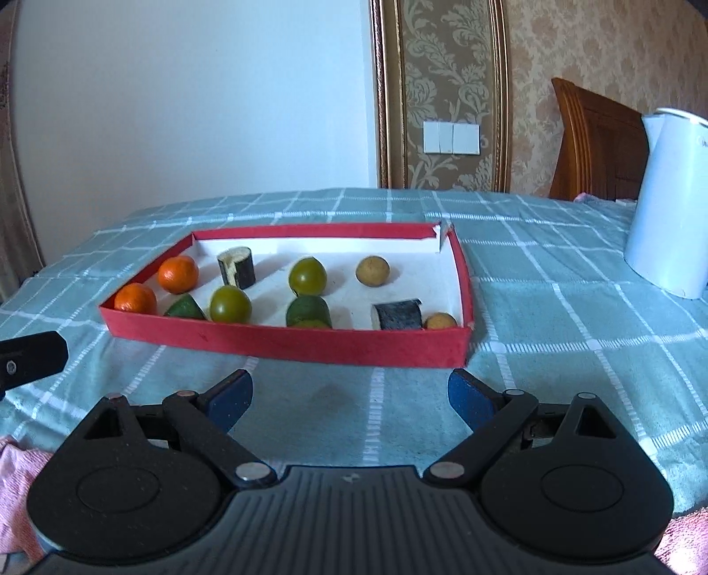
Estimate the distance from the camera to the surface at (277, 384).
20.7 cm

So how far is the surface at (282, 187) from the surface at (280, 32)?
46.2 cm

Find the distance between the surface at (79, 228) and the camera.
82.0 cm

I need the actual distance from the surface at (277, 384) to the surface at (79, 228), not the on-screen one.
109.9 cm

Could you tell me how far apart the surface at (573, 87) and the surface at (416, 447) really are?
120.8 cm

Could you estimate how far the surface at (280, 32) is from the camera?
67.1 cm

